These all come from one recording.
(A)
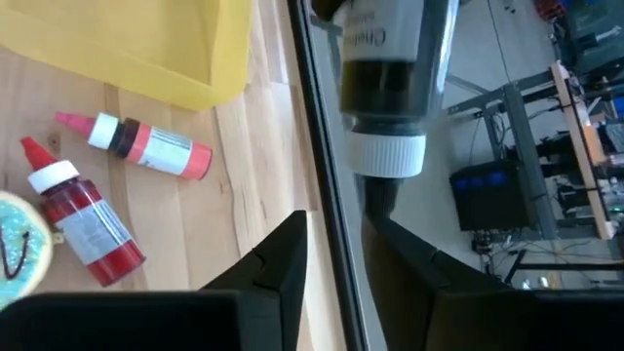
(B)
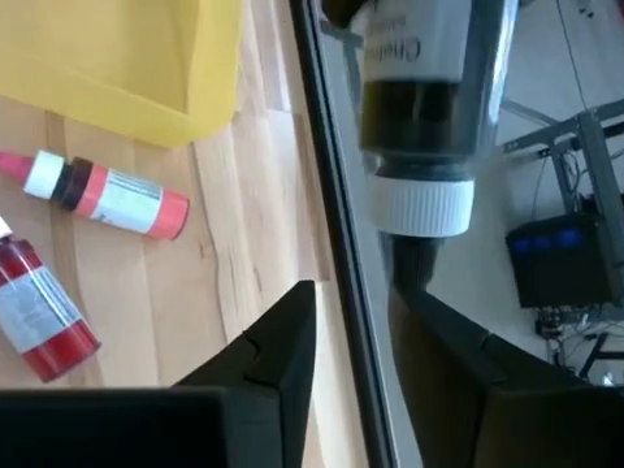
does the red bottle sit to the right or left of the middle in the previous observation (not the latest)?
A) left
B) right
A
